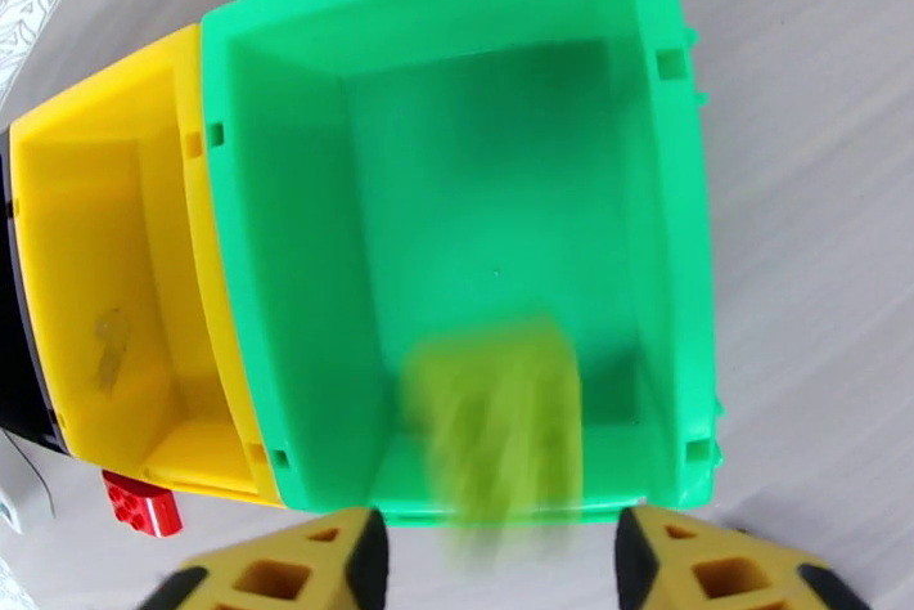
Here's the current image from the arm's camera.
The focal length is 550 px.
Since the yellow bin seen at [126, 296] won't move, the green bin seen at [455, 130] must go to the left in the image to meet it.
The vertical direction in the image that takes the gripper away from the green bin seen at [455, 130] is down.
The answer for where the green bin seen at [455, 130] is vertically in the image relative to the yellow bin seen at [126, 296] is up.
